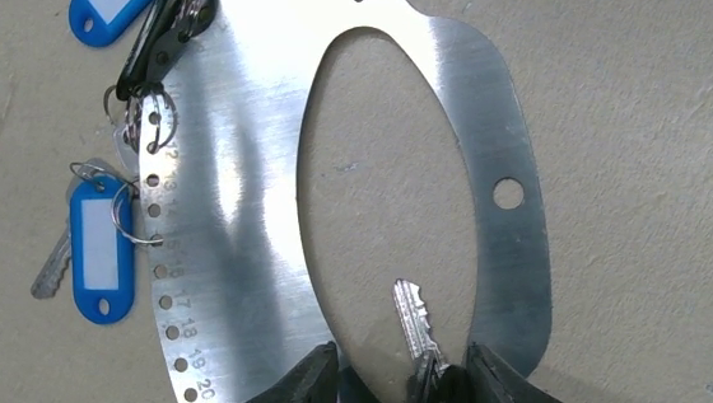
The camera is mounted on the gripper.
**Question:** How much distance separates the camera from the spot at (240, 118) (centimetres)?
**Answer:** The camera is 18.1 cm from the spot at (240, 118).

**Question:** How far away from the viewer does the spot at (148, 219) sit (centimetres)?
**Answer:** Its depth is about 18.8 cm.

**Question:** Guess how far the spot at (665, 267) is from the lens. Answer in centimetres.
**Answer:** About 13.9 cm from the camera.

